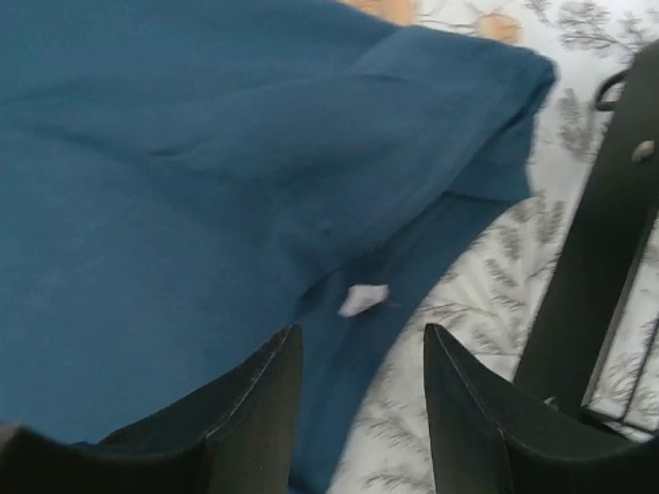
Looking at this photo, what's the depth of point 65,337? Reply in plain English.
The range from the camera to point 65,337 is 9.0 inches.

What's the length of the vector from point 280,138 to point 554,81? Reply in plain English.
From point 280,138 to point 554,81 it is 3.9 inches.

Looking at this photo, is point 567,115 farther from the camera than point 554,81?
yes

